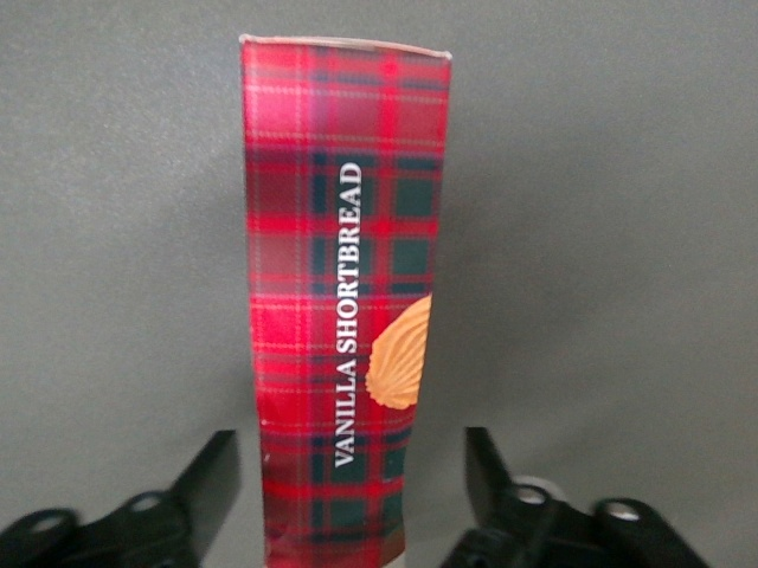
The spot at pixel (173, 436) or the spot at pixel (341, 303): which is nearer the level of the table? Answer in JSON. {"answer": "spot at pixel (173, 436)"}
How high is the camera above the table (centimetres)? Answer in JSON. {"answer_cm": 19.3}
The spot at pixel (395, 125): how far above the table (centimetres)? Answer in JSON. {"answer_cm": 9.5}
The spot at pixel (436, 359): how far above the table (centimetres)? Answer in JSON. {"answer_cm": 0.0}
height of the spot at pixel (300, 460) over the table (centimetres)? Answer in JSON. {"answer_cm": 9.7}
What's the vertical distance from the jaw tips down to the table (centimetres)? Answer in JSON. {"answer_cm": 5.1}
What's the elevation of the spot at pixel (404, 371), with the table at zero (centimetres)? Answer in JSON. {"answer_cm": 9.7}
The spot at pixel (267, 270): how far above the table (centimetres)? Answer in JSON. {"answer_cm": 9.5}
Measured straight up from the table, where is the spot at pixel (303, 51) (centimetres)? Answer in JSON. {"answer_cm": 9.6}
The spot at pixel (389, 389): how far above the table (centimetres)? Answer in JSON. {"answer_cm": 9.7}
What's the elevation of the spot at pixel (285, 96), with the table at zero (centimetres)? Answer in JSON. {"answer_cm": 9.5}
